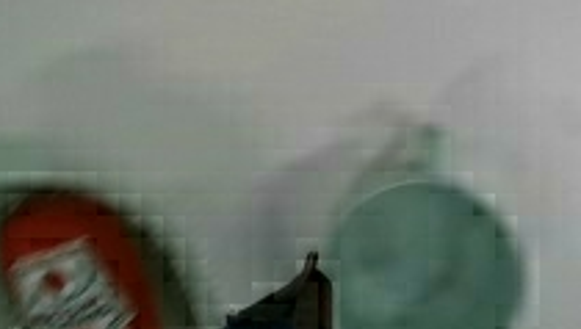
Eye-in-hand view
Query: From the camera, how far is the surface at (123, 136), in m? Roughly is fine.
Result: 0.54 metres
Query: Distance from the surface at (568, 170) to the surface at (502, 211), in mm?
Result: 49 millimetres
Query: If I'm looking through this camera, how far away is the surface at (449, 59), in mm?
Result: 530 millimetres
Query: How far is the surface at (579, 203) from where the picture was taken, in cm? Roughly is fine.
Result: 52 centimetres
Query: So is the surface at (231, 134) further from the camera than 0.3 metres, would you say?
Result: yes
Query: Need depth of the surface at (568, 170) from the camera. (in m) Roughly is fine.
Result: 0.52 metres
